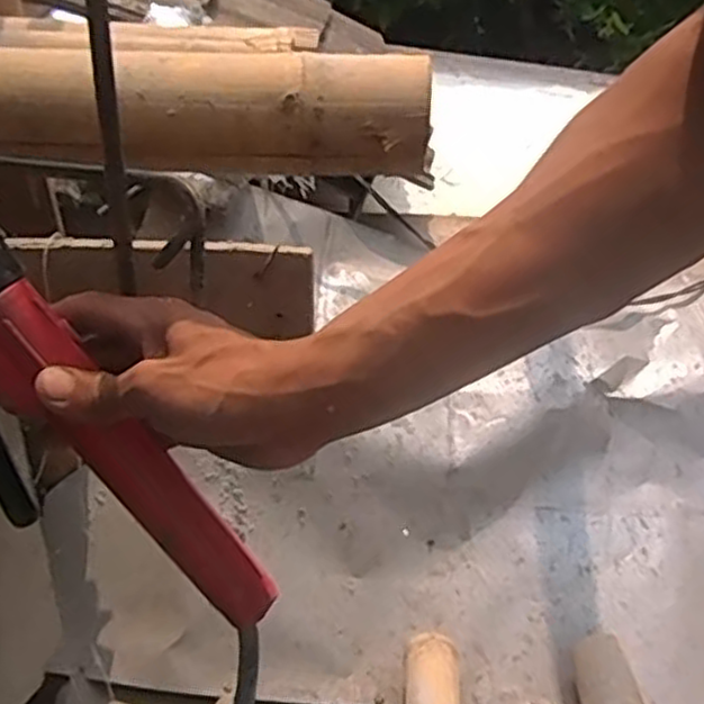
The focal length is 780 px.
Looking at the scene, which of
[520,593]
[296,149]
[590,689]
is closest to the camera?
[296,149]

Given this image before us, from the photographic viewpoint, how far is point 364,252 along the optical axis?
61.32 inches

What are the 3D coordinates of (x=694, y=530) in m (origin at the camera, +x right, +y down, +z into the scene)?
(0.622, 0.324, 1.451)

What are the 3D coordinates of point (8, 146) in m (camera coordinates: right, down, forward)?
(-0.292, -0.175, 0.656)

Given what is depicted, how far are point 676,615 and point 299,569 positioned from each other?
2.190ft

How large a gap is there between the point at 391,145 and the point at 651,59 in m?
0.35

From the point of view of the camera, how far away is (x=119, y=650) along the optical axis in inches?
52.46

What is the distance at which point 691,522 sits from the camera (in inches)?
57.23

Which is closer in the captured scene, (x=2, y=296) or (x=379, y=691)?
(x=2, y=296)

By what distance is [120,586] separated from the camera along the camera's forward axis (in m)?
1.36

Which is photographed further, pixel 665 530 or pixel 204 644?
pixel 665 530

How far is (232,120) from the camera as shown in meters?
0.65

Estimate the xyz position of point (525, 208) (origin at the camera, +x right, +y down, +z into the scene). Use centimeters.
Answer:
(7.2, -5.9, 32.8)

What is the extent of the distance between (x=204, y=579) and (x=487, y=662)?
3.614 ft

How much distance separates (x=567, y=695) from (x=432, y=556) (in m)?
0.32

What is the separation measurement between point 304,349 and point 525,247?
0.10 metres

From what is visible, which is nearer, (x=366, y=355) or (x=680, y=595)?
(x=366, y=355)

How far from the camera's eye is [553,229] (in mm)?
324

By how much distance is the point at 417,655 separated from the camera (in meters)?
1.27

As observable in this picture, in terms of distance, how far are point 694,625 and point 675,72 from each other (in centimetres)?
132.2

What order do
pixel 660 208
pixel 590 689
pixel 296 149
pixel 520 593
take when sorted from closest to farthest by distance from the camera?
pixel 660 208
pixel 296 149
pixel 590 689
pixel 520 593

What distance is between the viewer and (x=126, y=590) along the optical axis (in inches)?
53.36

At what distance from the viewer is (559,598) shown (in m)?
1.40
